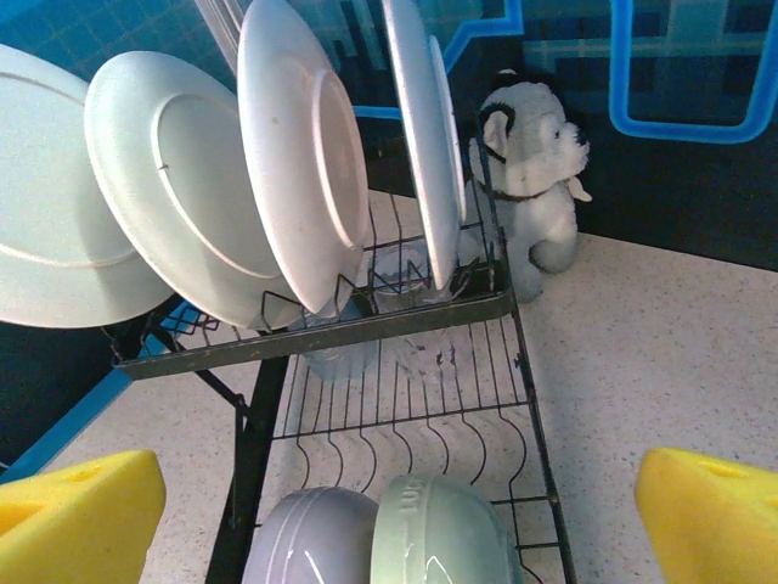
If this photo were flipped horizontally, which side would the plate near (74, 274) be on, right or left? Right.
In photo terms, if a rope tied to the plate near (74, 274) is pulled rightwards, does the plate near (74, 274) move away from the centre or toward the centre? Toward the centre.
